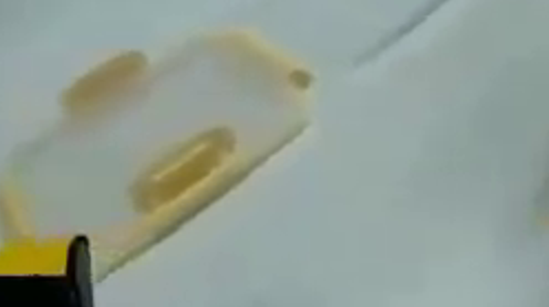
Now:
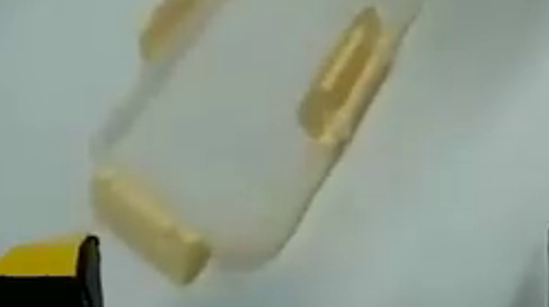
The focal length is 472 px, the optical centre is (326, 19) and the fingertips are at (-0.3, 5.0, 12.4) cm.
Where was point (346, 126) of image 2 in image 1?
[176, 215]
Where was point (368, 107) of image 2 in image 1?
[209, 203]
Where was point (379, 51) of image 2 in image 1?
[228, 165]
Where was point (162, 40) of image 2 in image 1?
[86, 101]
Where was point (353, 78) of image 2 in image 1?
[191, 179]
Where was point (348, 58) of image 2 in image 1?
[186, 163]
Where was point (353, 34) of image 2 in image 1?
[196, 145]
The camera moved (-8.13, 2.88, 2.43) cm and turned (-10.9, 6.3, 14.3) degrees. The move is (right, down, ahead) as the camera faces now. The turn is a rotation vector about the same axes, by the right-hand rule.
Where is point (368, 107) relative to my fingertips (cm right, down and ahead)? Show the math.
Same point in image 1: (209, 203)
Lens distortion: significant, but it mostly cancels in the depth
With the camera's turn undone = (209, 203) rotated by (10.9, -6.3, -14.3) degrees = (199, 138)
Parallax in x = 199 - 368 = -169 px
Pixels from centre = 199 - 326 = -127 px
Depth = (focal length × move right - pixels from centre × move ahead) / parallax = (472 × (-8.13) - (-127) × 2.43) / (-169) = (-3837.36 - (-308.61)) / (-169) = -3528.75 / (-169) = 20.9 cm
Right of the camera = (x - centre x) × depth / focal length = (368 - 326) × 20.9 / 472 = 1.9 cm
Down from the camera = (y - centre y) × depth / focal length = (107 - 19) × 20.9 / 472 = 3.9 cm
From the fingertips = (right, down, depth) - fingertips = (1.9, 3.9, 20.9) - (-0.3, 5.0, 12.4) = (2.2, -1.1, 8.5) cm
Would the fingertips close on that exact spot? no
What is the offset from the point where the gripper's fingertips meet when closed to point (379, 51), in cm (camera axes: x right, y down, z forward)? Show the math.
Same point in image 1: (228, 165)
Lens distortion: small
With the camera's turn undone = (228, 165) rotated by (10.9, -6.3, -14.3) degrees = (206, 100)
Parallax in x = 206 - 379 = -173 px
Pixels from centre = 206 - 326 = -120 px
Depth = (focal length × move right - pixels from centre × move ahead) / parallax = (472 × (-8.13) - (-120) × 2.43) / (-173) = (-3837.36 - (-291.6)) / (-173) = -3545.76 / (-173) = 20.5 cm
Right of the camera = (x - centre x) × depth / focal length = (379 - 326) × 20.5 / 472 = 2.3 cm
Down from the camera = (y - centre y) × depth / focal length = (51 - 19) × 20.5 / 472 = 1.4 cm
From the fingertips = (right, down, depth) - fingertips = (2.3, 1.4, 20.5) - (-0.3, 5.0, 12.4) = (2.6, -3.6, 8.1) cm
Would the fingertips close on that exact spot? no
